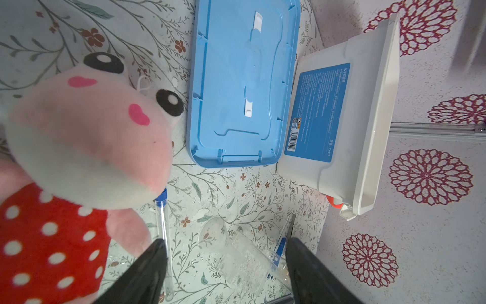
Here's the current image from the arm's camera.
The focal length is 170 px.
Which side of the gripper, from the camera's view, would an incorrect description put the blue printed label @ (321, 87) on, left or right?
Answer: left
To push the pink plush @ (88, 133) away from the blue printed label @ (321, 87), which side of the pink plush @ (88, 133) does my hand go on, right or left, from the camera's view?
Answer: right
If the camera wanted to lean toward the pink plush @ (88, 133), which way would it lean, left or right?
Answer: left
If this photo were turned upside down, which would then appear lower in it: the blue lid @ (245, 33) or the blue printed label @ (321, 87)?
Answer: the blue lid
